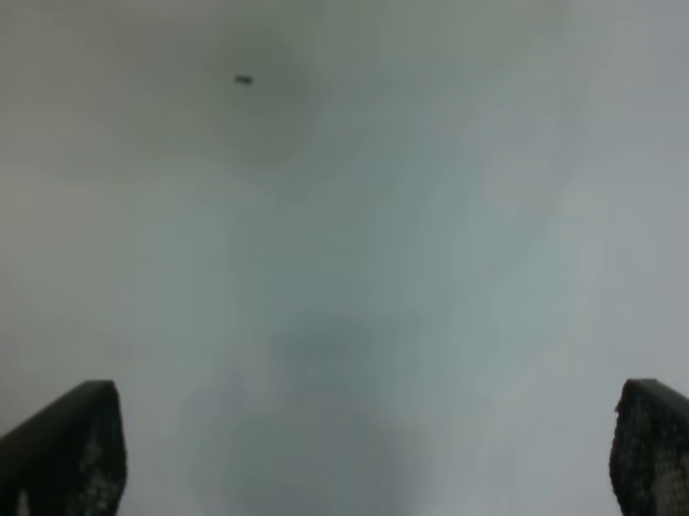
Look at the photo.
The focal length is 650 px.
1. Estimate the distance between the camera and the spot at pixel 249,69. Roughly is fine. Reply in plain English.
From where the picture was taken, the spot at pixel 249,69 is about 28 cm away.
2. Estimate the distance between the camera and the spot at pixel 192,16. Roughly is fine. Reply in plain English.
From where the picture was taken, the spot at pixel 192,16 is about 28 cm away.
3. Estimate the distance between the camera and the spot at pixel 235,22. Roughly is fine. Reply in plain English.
From where the picture was taken, the spot at pixel 235,22 is about 28 cm away.
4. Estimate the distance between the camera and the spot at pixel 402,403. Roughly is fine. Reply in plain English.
From where the picture was taken, the spot at pixel 402,403 is about 33 cm away.
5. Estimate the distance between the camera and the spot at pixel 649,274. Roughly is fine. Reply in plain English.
From where the picture was taken, the spot at pixel 649,274 is about 31 cm away.
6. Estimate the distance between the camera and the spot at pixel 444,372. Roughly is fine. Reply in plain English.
From where the picture was taken, the spot at pixel 444,372 is about 33 cm away.
